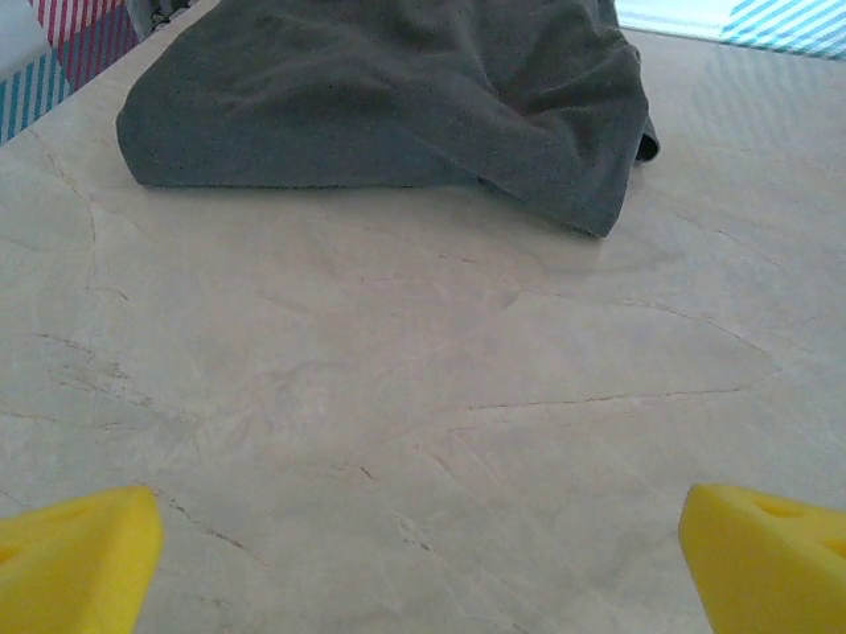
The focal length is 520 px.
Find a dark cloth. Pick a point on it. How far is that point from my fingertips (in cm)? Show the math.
Where the fingertips would meet: at (419, 514), depth ≈ 9.3 cm
Dark cloth: at (516, 95), depth ≈ 23.0 cm
Forward = object depth - fingertip depth = 23.0 - 9.3 = 13.7 cm
Right of the fingertips ≈ 4.4 cm
Down from the fingertips ≈ -13.4 cm
Distance = √(forward² + right² + down²) = √(13.7² + 4.4² + (-13.4)²) = 19.7 cm
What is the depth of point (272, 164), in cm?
22.3
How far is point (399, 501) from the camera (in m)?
0.153
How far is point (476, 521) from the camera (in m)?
0.151
